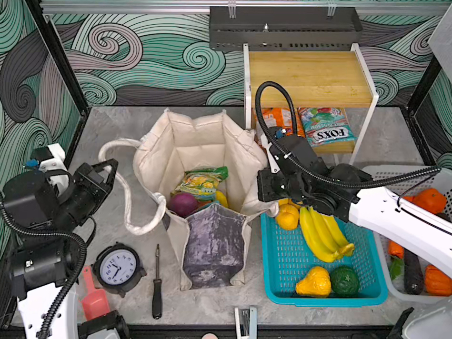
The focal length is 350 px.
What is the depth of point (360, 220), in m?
0.53
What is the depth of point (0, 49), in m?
0.85
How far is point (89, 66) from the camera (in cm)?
115.2
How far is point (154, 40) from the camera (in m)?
1.08
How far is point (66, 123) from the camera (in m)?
1.17
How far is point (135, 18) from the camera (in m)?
1.02
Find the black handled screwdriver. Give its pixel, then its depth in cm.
(157, 286), 83.7 cm
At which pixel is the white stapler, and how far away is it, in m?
(246, 318), 0.771 m
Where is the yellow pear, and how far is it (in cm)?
(317, 282), 79.3 cm
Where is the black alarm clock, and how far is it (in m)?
(116, 267), 0.846 m
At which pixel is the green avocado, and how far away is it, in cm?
(344, 281), 79.8 cm
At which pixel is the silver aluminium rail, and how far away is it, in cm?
(426, 8), 96.5 cm
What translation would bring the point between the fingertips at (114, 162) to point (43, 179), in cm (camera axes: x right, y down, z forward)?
-3.9, 1.0, -19.2
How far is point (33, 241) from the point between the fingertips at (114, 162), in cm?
22.2
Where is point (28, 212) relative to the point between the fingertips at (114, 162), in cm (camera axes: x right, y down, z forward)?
-4.6, 5.2, -21.5
